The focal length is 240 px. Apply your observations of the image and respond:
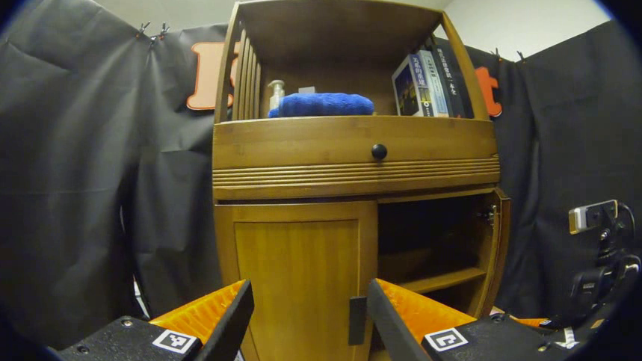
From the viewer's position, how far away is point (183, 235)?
24.79 inches

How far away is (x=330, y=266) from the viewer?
1.242 ft

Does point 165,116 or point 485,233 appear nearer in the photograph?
point 485,233

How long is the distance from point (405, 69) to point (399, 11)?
0.20 metres

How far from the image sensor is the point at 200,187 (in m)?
0.68

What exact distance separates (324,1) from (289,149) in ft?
1.63

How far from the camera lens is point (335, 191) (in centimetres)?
37.1

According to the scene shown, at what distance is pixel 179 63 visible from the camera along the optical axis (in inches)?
27.65

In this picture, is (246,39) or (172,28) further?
(172,28)

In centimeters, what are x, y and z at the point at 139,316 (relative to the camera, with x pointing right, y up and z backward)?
(-59.9, -53.4, -49.9)

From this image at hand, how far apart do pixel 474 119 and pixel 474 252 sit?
33.2cm

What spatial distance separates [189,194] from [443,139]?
68.9 centimetres

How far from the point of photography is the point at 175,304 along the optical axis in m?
0.59

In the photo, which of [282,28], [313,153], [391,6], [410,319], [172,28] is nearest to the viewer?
[410,319]

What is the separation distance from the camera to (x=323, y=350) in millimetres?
387

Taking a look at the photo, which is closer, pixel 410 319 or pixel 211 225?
pixel 410 319

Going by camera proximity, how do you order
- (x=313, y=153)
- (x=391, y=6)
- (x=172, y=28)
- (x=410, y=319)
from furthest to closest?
(x=172, y=28)
(x=391, y=6)
(x=313, y=153)
(x=410, y=319)

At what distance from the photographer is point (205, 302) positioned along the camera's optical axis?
4.16 inches

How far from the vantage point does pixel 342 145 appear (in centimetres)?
37.4

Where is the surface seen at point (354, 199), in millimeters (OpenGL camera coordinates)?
(54, -36, -380)

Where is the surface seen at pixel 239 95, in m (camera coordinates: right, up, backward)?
(-0.203, 0.242, -0.539)

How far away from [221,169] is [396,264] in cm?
47.5

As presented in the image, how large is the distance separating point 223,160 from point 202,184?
0.38 m
